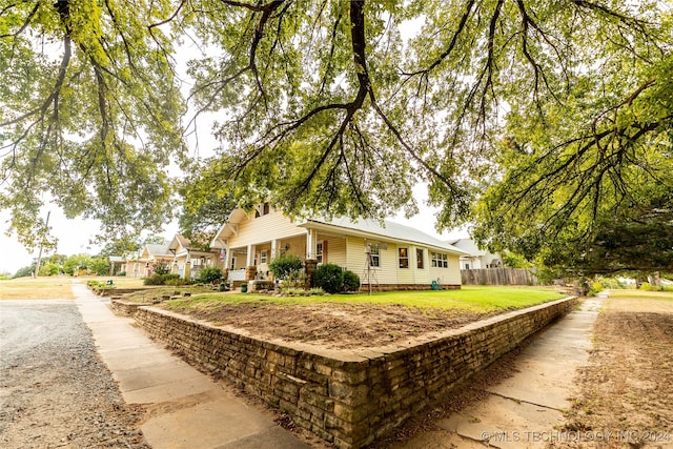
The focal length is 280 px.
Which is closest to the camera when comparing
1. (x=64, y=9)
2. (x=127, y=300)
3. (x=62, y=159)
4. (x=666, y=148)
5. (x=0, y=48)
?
(x=64, y=9)

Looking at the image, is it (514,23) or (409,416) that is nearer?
(409,416)

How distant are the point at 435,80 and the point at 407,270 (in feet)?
43.0

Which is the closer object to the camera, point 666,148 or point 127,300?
point 666,148

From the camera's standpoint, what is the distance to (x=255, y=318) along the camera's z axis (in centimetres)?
580

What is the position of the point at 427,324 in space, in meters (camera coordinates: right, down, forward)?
(1.68, 1.85, 5.09)

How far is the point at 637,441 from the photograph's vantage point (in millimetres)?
2768

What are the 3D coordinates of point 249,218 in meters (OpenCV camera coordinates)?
(-5.83, -0.42, 18.50)

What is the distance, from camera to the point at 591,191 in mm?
7184

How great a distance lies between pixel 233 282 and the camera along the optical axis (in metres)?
16.1

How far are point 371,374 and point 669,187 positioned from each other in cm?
862

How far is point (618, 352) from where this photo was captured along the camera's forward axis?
19.6ft

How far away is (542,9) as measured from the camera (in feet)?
15.1

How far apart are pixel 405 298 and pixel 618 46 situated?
7.66 meters

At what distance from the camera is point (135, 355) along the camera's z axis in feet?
19.3

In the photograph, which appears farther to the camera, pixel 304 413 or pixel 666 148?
pixel 666 148

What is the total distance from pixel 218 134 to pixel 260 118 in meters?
0.96

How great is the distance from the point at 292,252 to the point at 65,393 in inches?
525

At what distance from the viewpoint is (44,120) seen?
674 cm

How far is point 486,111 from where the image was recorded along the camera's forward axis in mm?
6270

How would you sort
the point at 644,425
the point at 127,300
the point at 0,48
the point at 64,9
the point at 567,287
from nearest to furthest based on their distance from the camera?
the point at 644,425 → the point at 64,9 → the point at 0,48 → the point at 127,300 → the point at 567,287

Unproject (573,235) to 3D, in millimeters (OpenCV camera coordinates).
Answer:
(7255, 322, 8422)

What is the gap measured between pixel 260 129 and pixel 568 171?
23.1 feet
